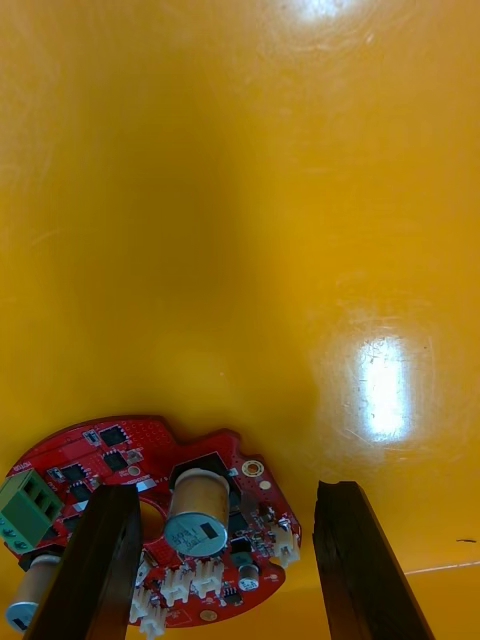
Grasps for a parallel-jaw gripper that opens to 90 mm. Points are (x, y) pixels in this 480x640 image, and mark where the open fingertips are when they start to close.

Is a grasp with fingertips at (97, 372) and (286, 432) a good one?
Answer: No

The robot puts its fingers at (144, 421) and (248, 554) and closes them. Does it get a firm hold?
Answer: Yes

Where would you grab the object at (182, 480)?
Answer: [[130, 485], [268, 502]]

